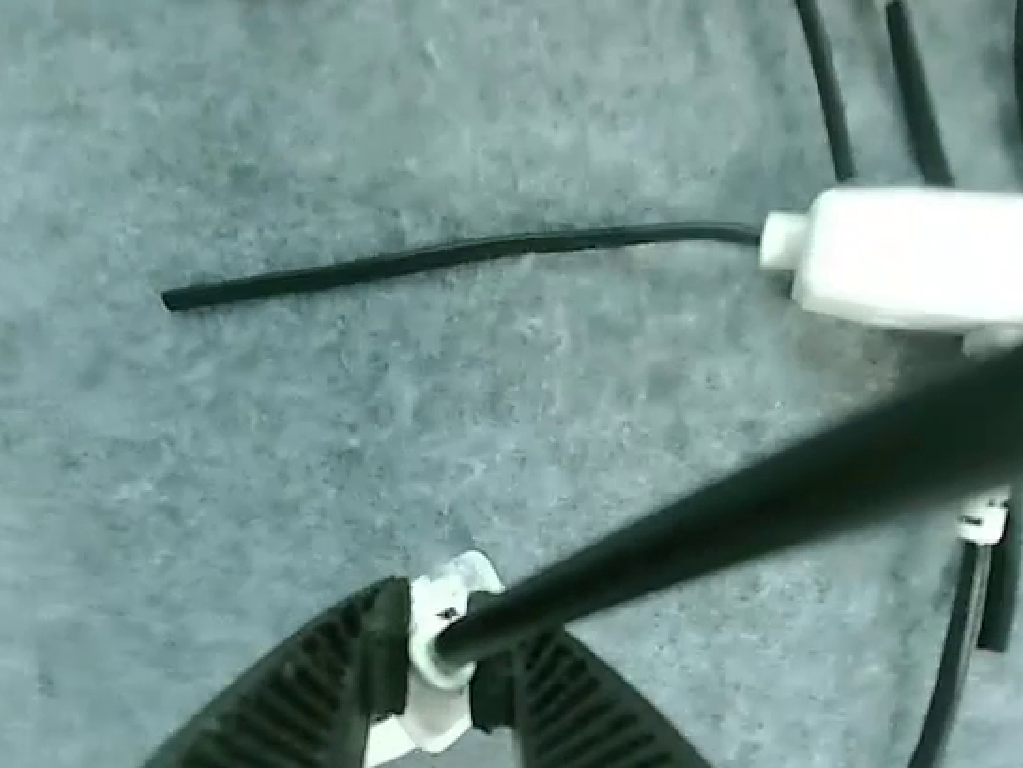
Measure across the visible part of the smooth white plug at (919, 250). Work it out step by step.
Actual size ≈ 2.5 cm
Opposite edges: (914, 329), (924, 189)
Size in pixels = sqrt((924 - 914)^2 + (329 - 189)^2) = 140 px
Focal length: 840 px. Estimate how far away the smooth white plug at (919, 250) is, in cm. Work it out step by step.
Depth = focal length * actual size / size in pixels = 840 * 2.5 / 140 = 15.0 cm
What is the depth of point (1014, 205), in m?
0.14
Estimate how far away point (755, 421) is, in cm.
17.3
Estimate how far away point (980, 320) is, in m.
0.14
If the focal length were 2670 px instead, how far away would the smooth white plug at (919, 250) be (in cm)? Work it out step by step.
Depth = focal length * actual size / size in pixels = 2670 * 2.5 / 140 = 47.7 cm
